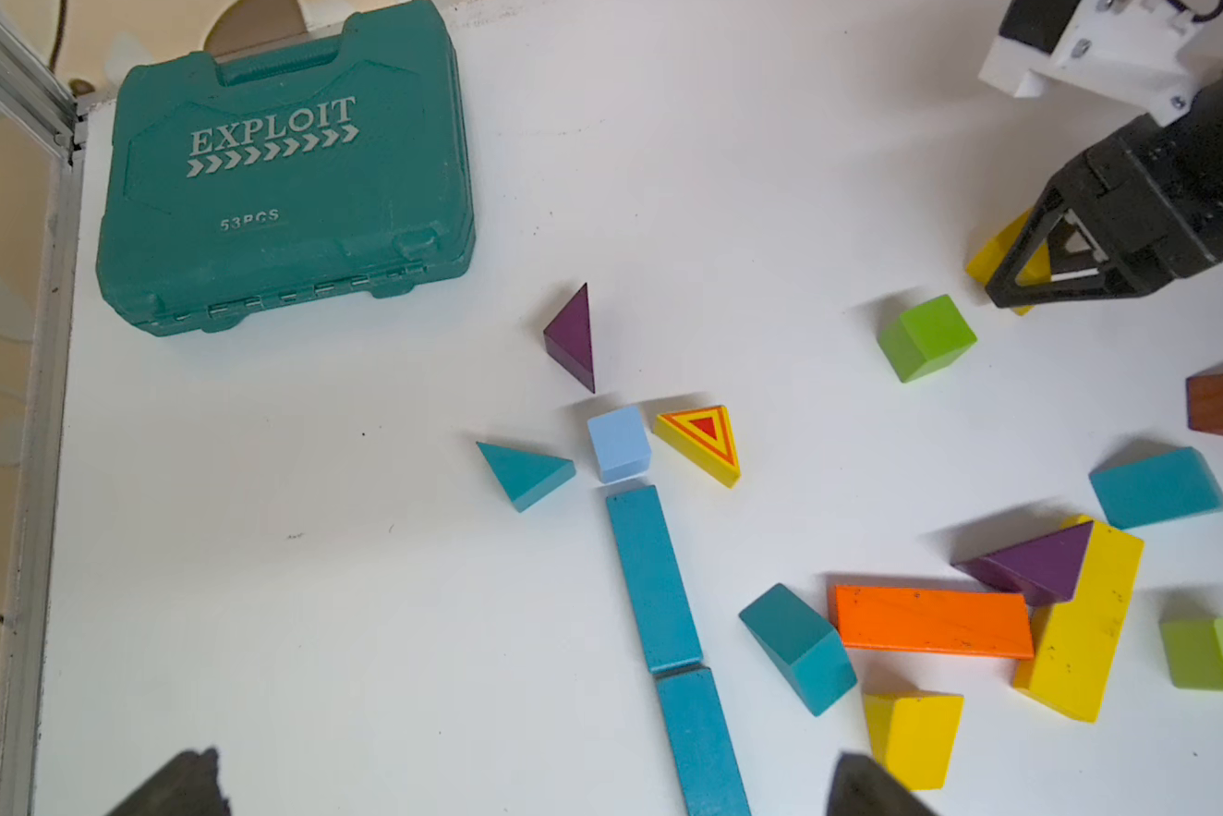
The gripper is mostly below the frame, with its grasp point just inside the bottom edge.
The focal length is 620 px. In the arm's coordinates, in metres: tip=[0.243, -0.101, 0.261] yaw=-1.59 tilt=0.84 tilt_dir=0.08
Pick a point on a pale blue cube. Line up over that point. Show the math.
Pale blue cube: pixel (618, 443)
Going straight down, the gripper lands at: (577, 716)
Offset right in the picture ≈ 0.028 m
Offset up in the picture ≈ 0.132 m
Picture right, in the arm's axes = (cos(yaw), sin(yaw)) = (cos(-1.59), sin(-1.59)) = (-0.019, -1.000)
Picture up, in the arm's axes = (-sin(yaw), cos(yaw)) = (1.000, -0.019)
Move = offset right × picture right + offset up × picture up = 0.028 × (-0.019, -1.000) + 0.132 × (1.000, -0.019) = (0.131, -0.031) m
Goal = tip + move = (0.243, -0.101) + (0.131, -0.031) = (0.374, -0.132) m
Distance to move = √(0.131² + (-0.031)²) = 0.135 m
Already lined up (within 0.02 m)? 0.135 ≥ 0.02, so no
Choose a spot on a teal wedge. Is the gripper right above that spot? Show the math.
Teal wedge: pixel (526, 474)
Going straight down, the gripper lands at: (577, 716)
Offset right in the picture ≈ -0.023 m
Offset up in the picture ≈ 0.118 m
Picture right, in the arm's axes = (cos(yaw), sin(yaw)) = (cos(-1.59), sin(-1.59)) = (-0.019, -1.000)
Picture up, in the arm's axes = (-sin(yaw), cos(yaw)) = (1.000, -0.019)
Move = offset right × picture right + offset up × picture up = -0.023 × (-0.019, -1.000) + 0.118 × (1.000, -0.019) = (0.118, 0.021) m
Goal = tip + move = (0.243, -0.101) + (0.118, 0.021) = (0.361, -0.080) m
Distance to move = √(0.118² + 0.021²) = 0.120 m
Lined up (within 0.02 m)? 0.120 ≥ 0.02, so no
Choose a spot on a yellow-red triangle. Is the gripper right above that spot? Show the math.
Yellow-red triangle: pixel (708, 434)
Going straight down, the gripper lands at: (577, 716)
Offset right in the picture ≈ 0.077 m
Offset up in the picture ≈ 0.135 m
Picture right, in the arm's axes = (cos(yaw), sin(yaw)) = (cos(-1.59), sin(-1.59)) = (-0.019, -1.000)
Picture up, in the arm's axes = (-sin(yaw), cos(yaw)) = (1.000, -0.019)
Move = offset right × picture right + offset up × picture up = 0.077 × (-0.019, -1.000) + 0.135 × (1.000, -0.019) = (0.134, -0.080) m
Goal = tip + move = (0.243, -0.101) + (0.134, -0.080) = (0.377, -0.181) m
Distance to move = √(0.134² + (-0.080)²) = 0.156 m
Lined up (within 0.02 m)? 0.156 ≥ 0.02, so no
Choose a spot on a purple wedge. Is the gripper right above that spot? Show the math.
Purple wedge: pixel (573, 334)
Going straight down, the gripper lands at: (577, 716)
Offset right in the picture ≈ 0.005 m
Offset up in the picture ≈ 0.196 m
Picture right, in the arm's axes = (cos(yaw), sin(yaw)) = (cos(-1.59), sin(-1.59)) = (-0.019, -1.000)
Picture up, in the arm's axes = (-sin(yaw), cos(yaw)) = (1.000, -0.019)
Move = offset right × picture right + offset up × picture up = 0.005 × (-0.019, -1.000) + 0.196 × (1.000, -0.019) = (0.196, -0.009) m
Goal = tip + move = (0.243, -0.101) + (0.196, -0.009) = (0.439, -0.110) m
Distance to move = √(0.196² + (-0.009)²) = 0.196 m
Lined up (within 0.02 m)? 0.196 ≥ 0.02, so no
